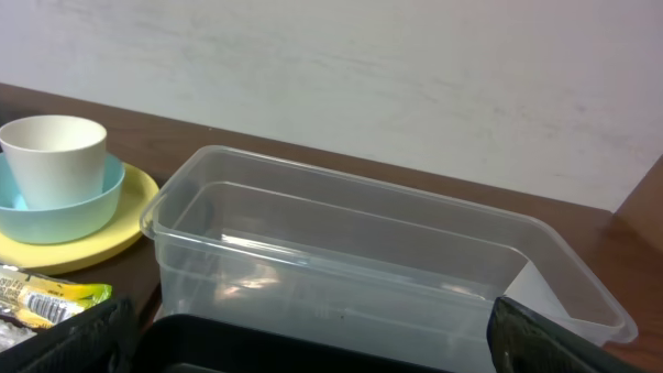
Measured only along the gripper's pointing direction, how far away from the fingertips is the blue bowl located at <47, 215>?
approx. 7.0 inches
What lateral offset separates the blue bowl located at <47, 215> from the gripper's fingertips?
left by 8.3 inches
If you want to line up with the white cup located at <53, 154>, is it a left or a right move?
left
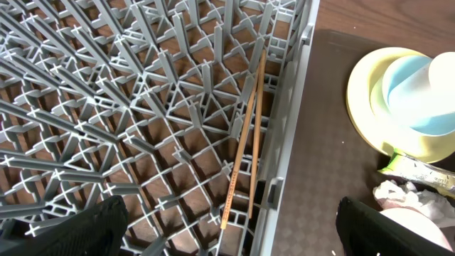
Measured only along the gripper's pointing direction, how far away from the fingertips is the light blue bowl located at <401, 72>?
approx. 10.1 inches
What lateral offset separates the light blue bowl located at <401, 72> from the gripper's fingertips?
right by 9.7 inches
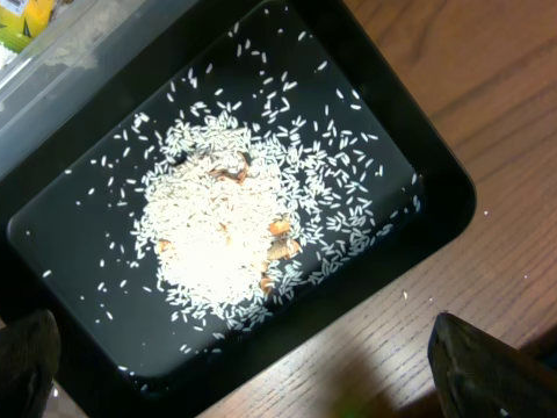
Measured only along the gripper's pointing direction, how far away from the fingertips is the rice located at <218, 221>?
approx. 5.9 inches
What lateral offset separates the rice located at <218, 221> from the gripper's fingertips?
left by 0.6 inches
